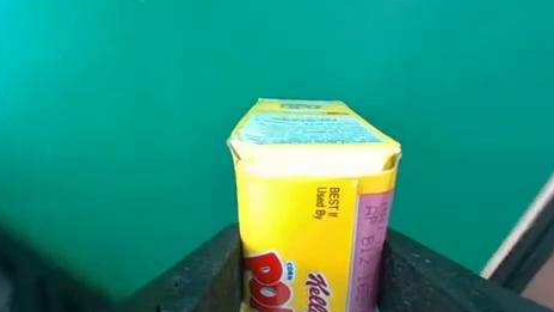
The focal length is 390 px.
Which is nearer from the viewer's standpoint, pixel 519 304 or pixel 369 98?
pixel 519 304

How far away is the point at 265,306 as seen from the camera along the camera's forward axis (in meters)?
0.092

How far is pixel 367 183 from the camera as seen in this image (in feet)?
0.272

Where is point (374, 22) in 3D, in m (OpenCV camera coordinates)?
(0.054, -0.074, 0.218)

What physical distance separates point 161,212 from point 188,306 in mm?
180

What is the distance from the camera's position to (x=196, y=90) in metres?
0.224

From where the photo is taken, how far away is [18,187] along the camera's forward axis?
233mm

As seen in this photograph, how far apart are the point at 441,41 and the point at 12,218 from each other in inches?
10.87

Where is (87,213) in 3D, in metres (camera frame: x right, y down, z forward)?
(-0.116, 0.035, 0.234)

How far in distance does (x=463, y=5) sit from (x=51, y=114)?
24.4cm

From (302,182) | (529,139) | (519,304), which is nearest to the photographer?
(519,304)

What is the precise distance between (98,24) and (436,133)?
0.667 ft

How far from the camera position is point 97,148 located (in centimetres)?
23.0

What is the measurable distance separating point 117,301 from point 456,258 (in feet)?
0.689

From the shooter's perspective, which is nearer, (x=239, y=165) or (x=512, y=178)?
(x=239, y=165)

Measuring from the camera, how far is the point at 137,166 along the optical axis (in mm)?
230

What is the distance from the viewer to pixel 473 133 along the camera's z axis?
0.726 ft

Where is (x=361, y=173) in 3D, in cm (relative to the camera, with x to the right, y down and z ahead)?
(1.8, 0.4, 8.2)

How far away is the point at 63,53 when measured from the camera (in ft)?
0.738

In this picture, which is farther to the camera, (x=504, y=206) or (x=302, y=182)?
(x=504, y=206)

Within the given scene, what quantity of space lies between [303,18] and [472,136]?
0.117 meters

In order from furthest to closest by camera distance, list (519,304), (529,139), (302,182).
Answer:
1. (529,139)
2. (302,182)
3. (519,304)

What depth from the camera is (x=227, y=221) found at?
0.232 meters
